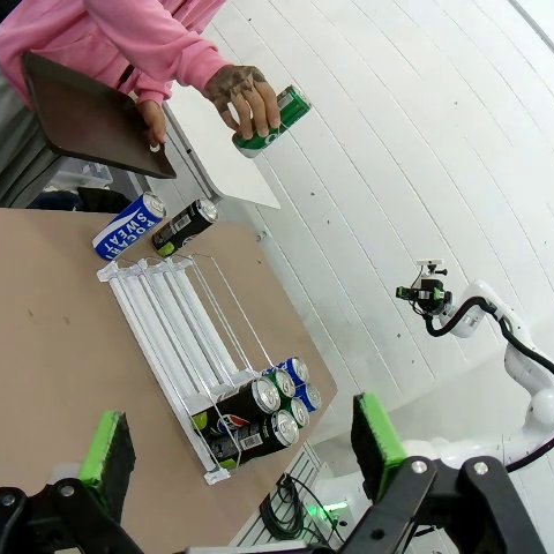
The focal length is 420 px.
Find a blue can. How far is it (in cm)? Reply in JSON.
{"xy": [143, 214], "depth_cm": 62.0}
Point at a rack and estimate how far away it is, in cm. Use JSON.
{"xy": [194, 352], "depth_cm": 72.9}
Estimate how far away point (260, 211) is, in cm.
227.6
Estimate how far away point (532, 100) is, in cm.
166.9
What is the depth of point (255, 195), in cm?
156.6
